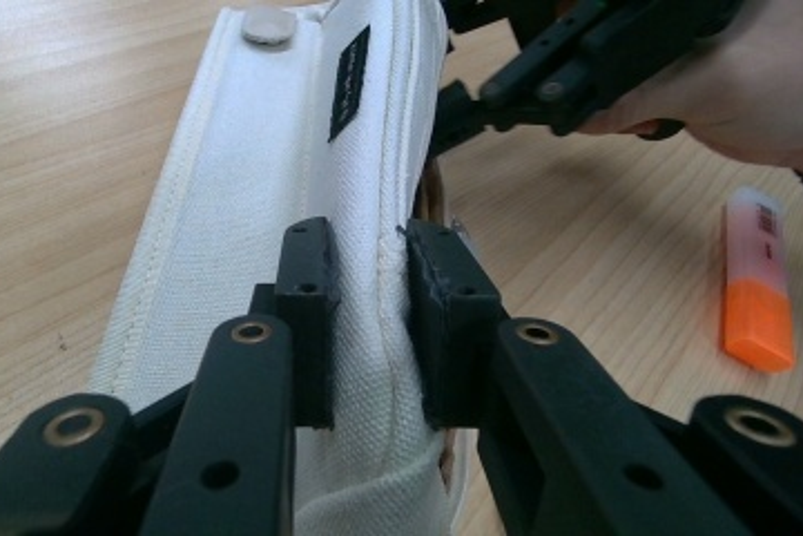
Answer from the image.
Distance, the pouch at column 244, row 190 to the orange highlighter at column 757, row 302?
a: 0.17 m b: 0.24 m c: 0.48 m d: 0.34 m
b: 0.24 m
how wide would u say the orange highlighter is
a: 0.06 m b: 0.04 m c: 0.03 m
c: 0.03 m
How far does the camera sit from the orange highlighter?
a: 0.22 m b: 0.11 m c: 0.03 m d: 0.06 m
a: 0.22 m
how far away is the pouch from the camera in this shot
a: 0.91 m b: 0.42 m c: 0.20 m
c: 0.20 m
